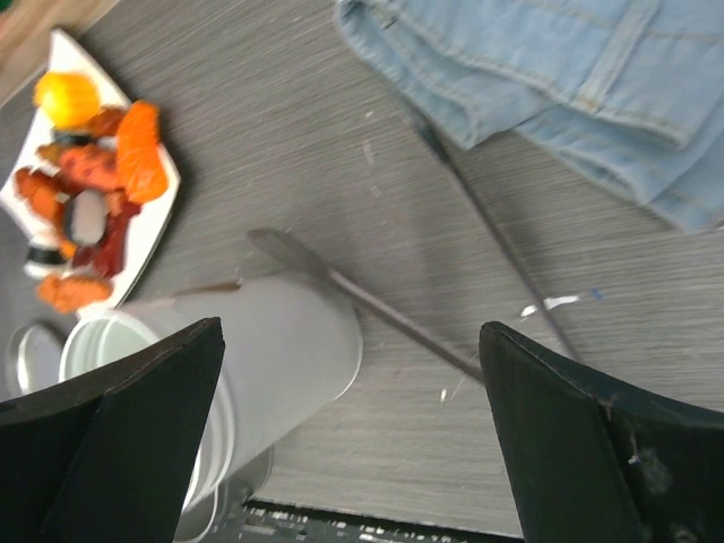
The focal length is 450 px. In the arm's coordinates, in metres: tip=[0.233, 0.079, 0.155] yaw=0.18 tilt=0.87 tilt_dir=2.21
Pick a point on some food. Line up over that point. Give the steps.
Food: at (141, 174)
Going straight down, the gripper lands at: (463, 280)
Error right in the picture ≈ -0.255 m
Error up in the picture ≈ 0.076 m
Picture right, in the arm's axes = (cos(yaw), sin(yaw)) = (cos(0.18), sin(0.18)) = (0.984, 0.179)
Picture up, in the arm's axes = (-sin(yaw), cos(yaw)) = (-0.179, 0.984)
Move = error right × picture right + error up × picture up = -0.255 × (0.984, 0.179) + 0.076 × (-0.179, 0.984) = (-0.265, 0.029) m
New position = tip + move = (0.233, 0.079) + (-0.265, 0.029) = (-0.032, 0.108) m
Distance to move = √((-0.265)² + 0.029²) = 0.267 m
Lined up to begin with (within 0.02 m)? 0.267 ≥ 0.02, so no
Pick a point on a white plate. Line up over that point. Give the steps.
White plate: at (69, 57)
Going straight down, the gripper lands at: (463, 280)
Error right in the picture ≈ -0.355 m
Error up in the picture ≈ 0.188 m
Picture right, in the arm's axes = (cos(yaw), sin(yaw)) = (cos(0.18), sin(0.18)) = (0.984, 0.179)
Picture up, in the arm's axes = (-sin(yaw), cos(yaw)) = (-0.179, 0.984)
Move = error right × picture right + error up × picture up = -0.355 × (0.984, 0.179) + 0.188 × (-0.179, 0.984) = (-0.383, 0.121) m
New position = tip + move = (0.233, 0.079) + (-0.383, 0.121) = (-0.150, 0.200) m
Distance to move = √((-0.383)² + 0.121²) = 0.402 m
Lined up to begin with (within 0.02 m)? 0.402 ≥ 0.02, so no
